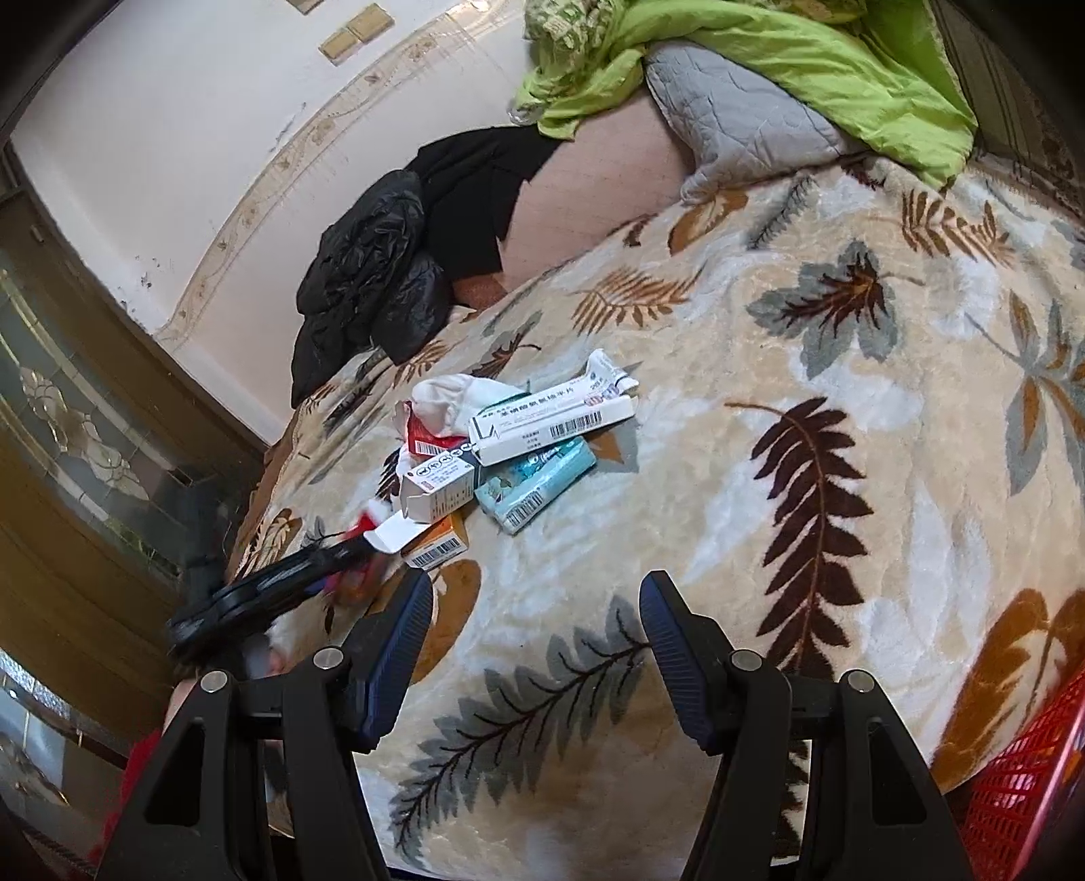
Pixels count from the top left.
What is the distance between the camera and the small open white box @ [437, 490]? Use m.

The camera is 0.265 m from the small open white box @ [437, 490].

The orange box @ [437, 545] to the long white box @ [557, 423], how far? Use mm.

The distance is about 119 mm.

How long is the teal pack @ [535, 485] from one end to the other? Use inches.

I'd guess 3.1 in.

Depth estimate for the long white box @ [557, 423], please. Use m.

Estimated at 0.274 m.

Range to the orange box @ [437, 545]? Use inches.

Depth: 11.2 in.

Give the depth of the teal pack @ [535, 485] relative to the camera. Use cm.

Somewhere near 26.0 cm.

